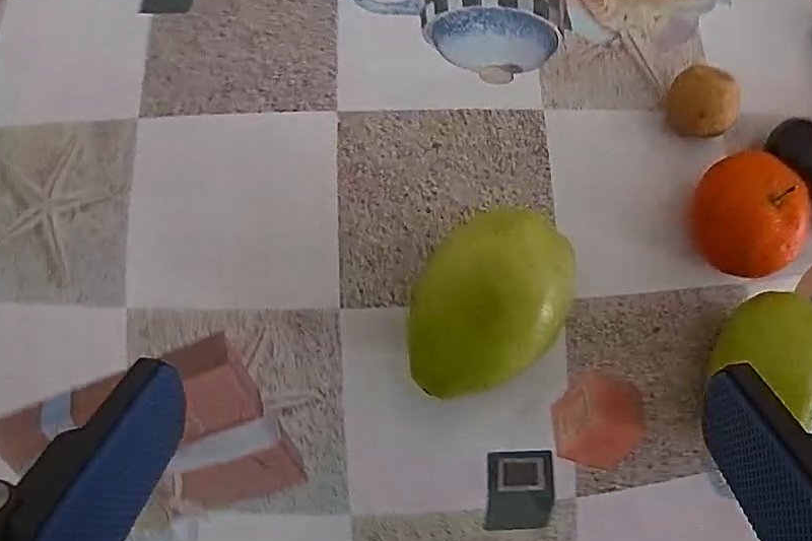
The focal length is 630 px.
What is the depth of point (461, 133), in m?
0.197
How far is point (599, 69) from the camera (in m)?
0.209
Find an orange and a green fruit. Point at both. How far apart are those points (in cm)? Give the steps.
Orange: at (751, 201), depth ~ 16.7 cm
Green fruit: at (491, 297), depth ~ 14.8 cm
Offset across the image ~ 8.2 cm
Depth offset = 16.7 - 14.8 = 1.9 cm
Total distance = sqrt(offset across the image**2 + depth offset**2) = sqrt(8.2**2 + 1.9**2) = 8.4 cm
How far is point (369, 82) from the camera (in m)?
0.199
